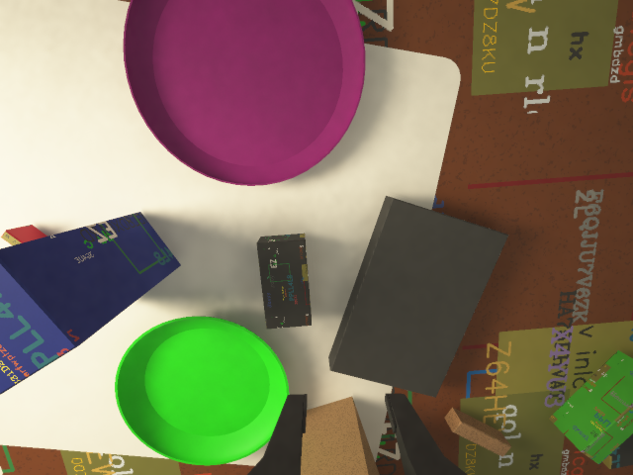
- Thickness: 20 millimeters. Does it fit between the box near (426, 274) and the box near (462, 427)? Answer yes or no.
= Yes.
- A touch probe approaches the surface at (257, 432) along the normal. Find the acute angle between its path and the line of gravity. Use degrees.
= 36
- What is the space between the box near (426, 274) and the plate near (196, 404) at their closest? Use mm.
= 35
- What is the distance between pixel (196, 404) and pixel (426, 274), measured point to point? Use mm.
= 220
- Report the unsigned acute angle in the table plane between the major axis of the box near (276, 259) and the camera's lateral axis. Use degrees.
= 86
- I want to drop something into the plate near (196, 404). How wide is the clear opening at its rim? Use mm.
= 134
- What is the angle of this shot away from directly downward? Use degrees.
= 13
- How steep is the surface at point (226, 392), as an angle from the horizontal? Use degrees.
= 0
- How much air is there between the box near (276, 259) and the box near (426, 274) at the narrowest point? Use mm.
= 26
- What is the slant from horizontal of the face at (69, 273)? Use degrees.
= 90
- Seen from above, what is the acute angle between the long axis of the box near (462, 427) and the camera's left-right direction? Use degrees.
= 30
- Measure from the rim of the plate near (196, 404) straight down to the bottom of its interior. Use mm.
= 13
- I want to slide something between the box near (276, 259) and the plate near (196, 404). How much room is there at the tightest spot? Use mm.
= 12
